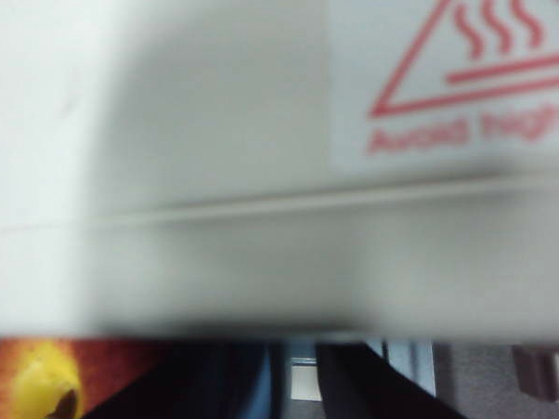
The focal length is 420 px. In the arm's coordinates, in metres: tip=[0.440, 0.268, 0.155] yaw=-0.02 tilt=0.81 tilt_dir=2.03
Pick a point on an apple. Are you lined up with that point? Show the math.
Apple: at (29, 386)
Where the gripper would land if lowered straight down: (272, 322)
Error right in the picture ≈ -0.054 m
Error up in the picture ≈ -0.017 m
Picture right, in the arm's axes = (cos(yaw), sin(yaw)) = (cos(-0.02), sin(-0.02)) = (1.000, -0.020)
Picture up, in the arm's axes = (-sin(yaw), cos(yaw)) = (0.020, 1.000)
Move = error right · picture right + error up · picture up = -0.054 · (1.000, -0.020) + (-0.017) · (0.020, 1.000) = (-0.054, -0.016) m
Goal = tip + move = (0.440, 0.268) + (-0.054, -0.016) = (0.386, 0.252) m
Length of the move = √((-0.054)² + (-0.016)²) = 0.056 m
Lined up (within 0.02 m)? 0.056 ≥ 0.02, so no
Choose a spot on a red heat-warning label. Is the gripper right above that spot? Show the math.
Red heat-warning label: at (466, 83)
Where the gripper would land if lowered straight down: (272, 322)
Error right in the picture ≈ 0.057 m
Error up in the picture ≈ 0.043 m
Picture right, in the arm's axes = (cos(yaw), sin(yaw)) = (cos(-0.02), sin(-0.02)) = (1.000, -0.020)
Picture up, in the arm's axes = (-sin(yaw), cos(yaw)) = (0.020, 1.000)
Move = error right · picture right + error up · picture up = 0.057 · (1.000, -0.020) + 0.043 · (0.020, 1.000) = (0.058, 0.042) m
Goal = tip + move = (0.440, 0.268) + (0.058, 0.042) = (0.498, 0.310) m
Length of the move = √(0.058² + 0.042²) = 0.072 m
Lined up (within 0.02 m)? 0.072 ≥ 0.02, so no
